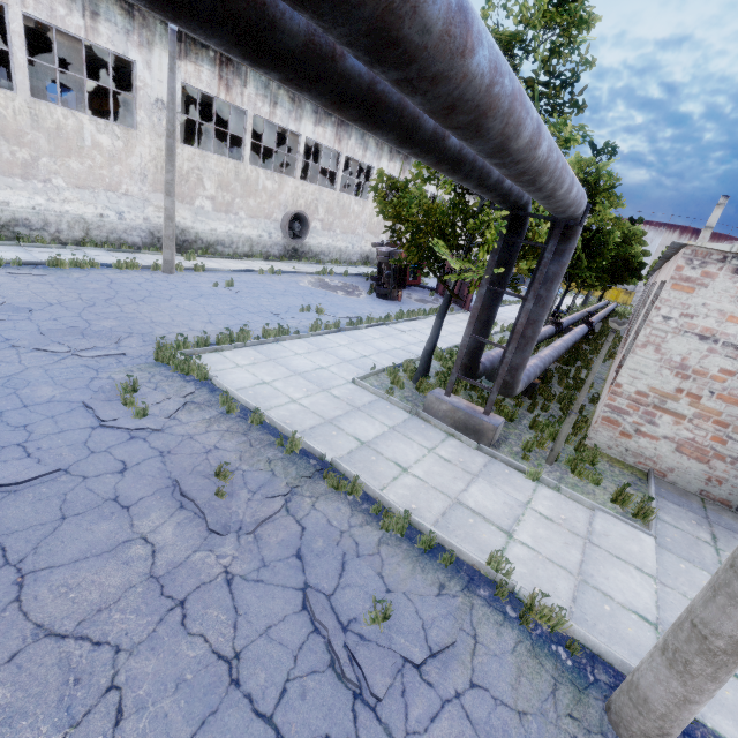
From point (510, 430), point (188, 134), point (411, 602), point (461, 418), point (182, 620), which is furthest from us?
point (188, 134)

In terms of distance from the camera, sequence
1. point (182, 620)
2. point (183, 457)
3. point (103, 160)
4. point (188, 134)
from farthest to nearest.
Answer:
point (188, 134), point (103, 160), point (183, 457), point (182, 620)

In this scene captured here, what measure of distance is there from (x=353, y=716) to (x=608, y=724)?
8.52 ft

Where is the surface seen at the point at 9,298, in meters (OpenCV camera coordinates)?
(-9.70, -1.91, 9.96)

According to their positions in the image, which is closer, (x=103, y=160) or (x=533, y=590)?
(x=533, y=590)

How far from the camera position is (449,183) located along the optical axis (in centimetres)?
841

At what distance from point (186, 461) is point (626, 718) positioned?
608cm

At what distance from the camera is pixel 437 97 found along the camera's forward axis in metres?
2.36

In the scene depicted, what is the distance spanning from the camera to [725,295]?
7.52 meters

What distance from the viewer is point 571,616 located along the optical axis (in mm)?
4738

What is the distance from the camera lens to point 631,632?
471cm

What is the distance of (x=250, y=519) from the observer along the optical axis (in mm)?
4977

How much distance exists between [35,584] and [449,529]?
499cm

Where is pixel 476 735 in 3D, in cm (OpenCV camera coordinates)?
(98, 334, 337)

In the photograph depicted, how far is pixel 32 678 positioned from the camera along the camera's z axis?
3055 millimetres

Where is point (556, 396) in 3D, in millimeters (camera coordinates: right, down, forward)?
(6356, 919, 12516)

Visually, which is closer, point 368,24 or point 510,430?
point 368,24

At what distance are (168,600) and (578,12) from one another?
11225mm

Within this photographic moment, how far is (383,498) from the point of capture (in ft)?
19.0

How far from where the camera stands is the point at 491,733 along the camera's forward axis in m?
3.40

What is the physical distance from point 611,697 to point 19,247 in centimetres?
2130

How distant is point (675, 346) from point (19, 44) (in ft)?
75.0
